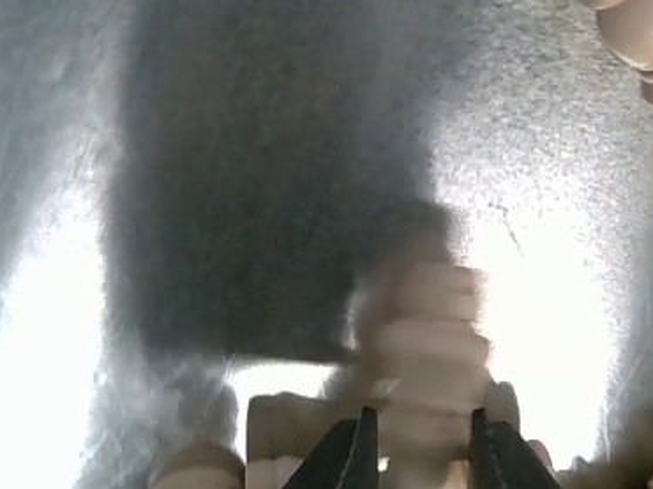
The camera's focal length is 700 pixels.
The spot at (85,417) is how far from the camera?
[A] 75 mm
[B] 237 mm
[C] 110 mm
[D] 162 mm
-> C
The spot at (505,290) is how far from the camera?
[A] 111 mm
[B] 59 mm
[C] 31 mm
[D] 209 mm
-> A
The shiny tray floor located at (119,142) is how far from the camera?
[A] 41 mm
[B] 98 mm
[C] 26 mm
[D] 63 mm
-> B
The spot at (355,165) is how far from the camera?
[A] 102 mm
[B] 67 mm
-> A
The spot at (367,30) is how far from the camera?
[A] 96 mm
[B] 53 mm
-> A
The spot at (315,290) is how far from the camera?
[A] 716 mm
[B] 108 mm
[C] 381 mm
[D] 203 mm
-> B
